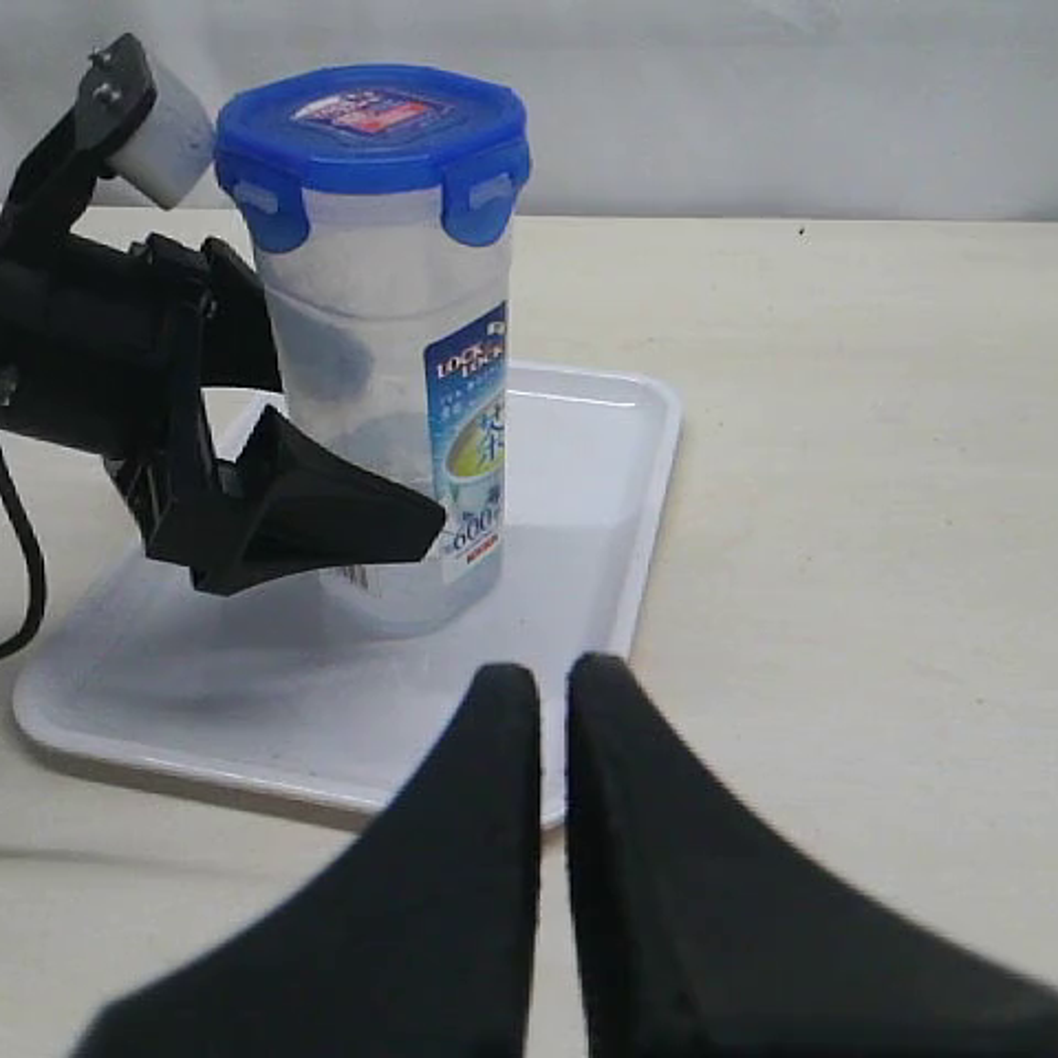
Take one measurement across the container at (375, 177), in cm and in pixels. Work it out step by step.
True size: about 19.4 cm
Edges: (372, 67), (372, 627)
Size in pixels = 627 - 67 = 560 px
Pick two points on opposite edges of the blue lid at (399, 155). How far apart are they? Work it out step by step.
True size: about 8.0 cm
Edges: (216, 161), (527, 151)
Size in pixels = sqrt((527 - 216)^2 + (161 - 151)^2) = 311 px
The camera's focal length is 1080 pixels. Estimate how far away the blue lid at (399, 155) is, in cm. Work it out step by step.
Distance from the camera = focal length * true size / size in pixels = 1080 * 8.0 / 311 = 27.8 cm
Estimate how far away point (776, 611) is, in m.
0.408
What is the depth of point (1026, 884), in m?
0.315
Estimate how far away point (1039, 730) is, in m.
0.361
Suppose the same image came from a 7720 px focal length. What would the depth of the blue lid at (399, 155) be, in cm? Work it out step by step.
Distance from the camera = focal length * true size / size in pixels = 7720 * 8.0 / 311 = 198.6 cm
